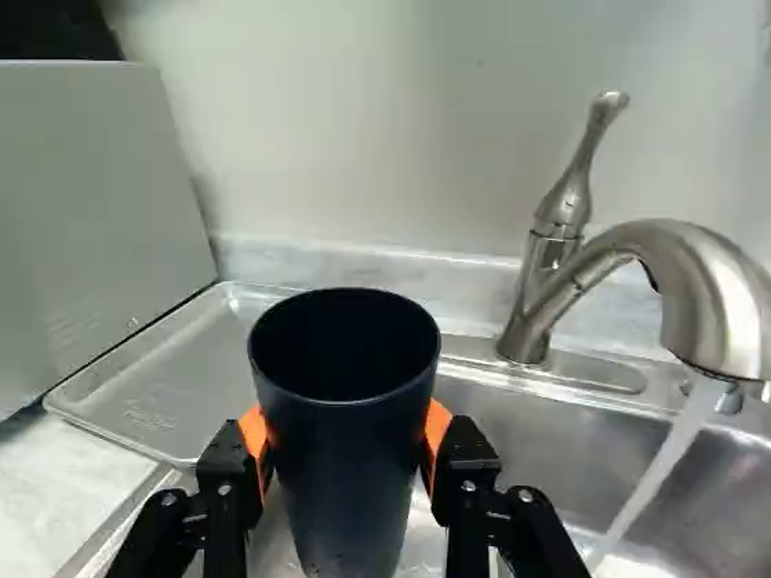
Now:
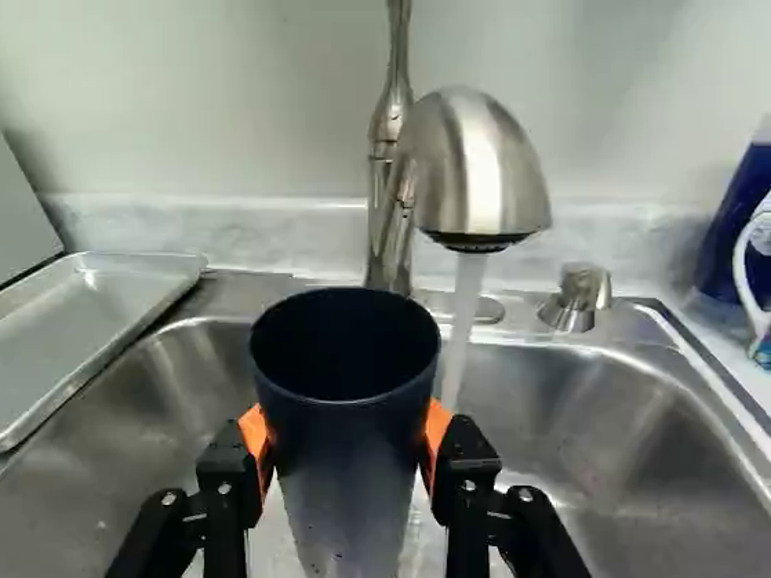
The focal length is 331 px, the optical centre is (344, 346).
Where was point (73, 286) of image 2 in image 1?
[222, 311]
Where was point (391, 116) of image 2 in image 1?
[565, 203]
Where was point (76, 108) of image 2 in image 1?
[249, 163]
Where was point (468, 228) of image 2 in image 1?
[730, 366]
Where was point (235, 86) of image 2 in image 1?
[395, 154]
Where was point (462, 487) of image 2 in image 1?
on the gripper
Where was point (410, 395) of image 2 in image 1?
on the gripper
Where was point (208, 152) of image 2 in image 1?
[357, 206]
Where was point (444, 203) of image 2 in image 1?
[705, 339]
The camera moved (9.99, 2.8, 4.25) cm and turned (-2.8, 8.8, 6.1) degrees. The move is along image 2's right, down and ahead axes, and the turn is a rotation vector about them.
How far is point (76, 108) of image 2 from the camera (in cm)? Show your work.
Same point in image 1: (249, 163)
Lens distortion: too large to triangulate
Estimated depth ≈ 41.7 cm
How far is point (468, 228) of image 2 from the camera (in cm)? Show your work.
Same point in image 1: (730, 366)
Lens distortion: too large to triangulate
Estimated depth ≈ 12.2 cm
